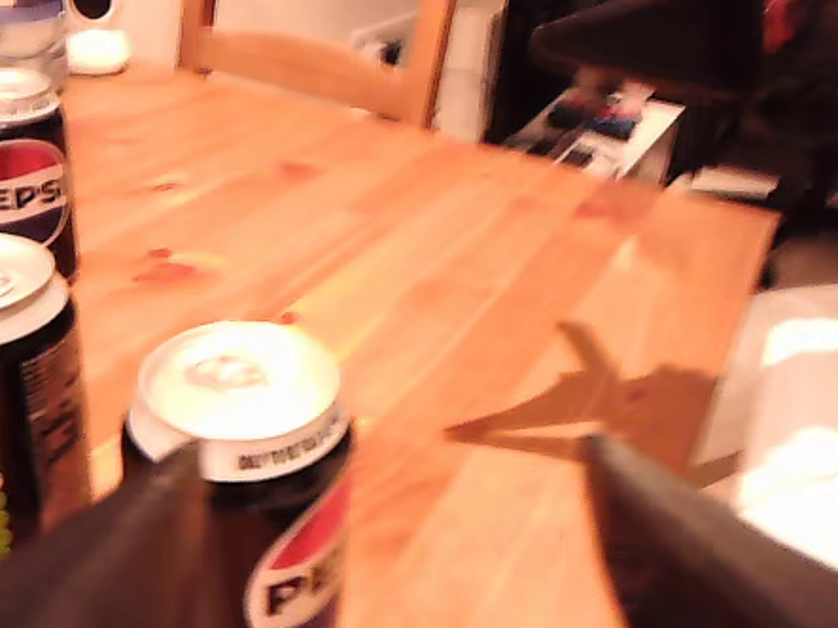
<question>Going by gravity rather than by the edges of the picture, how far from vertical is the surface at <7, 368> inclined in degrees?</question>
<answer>4 degrees</answer>
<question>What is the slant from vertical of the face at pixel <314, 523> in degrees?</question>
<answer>1 degree</answer>
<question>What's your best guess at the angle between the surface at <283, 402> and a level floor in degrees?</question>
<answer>2 degrees</answer>
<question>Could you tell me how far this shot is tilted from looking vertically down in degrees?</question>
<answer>59 degrees</answer>
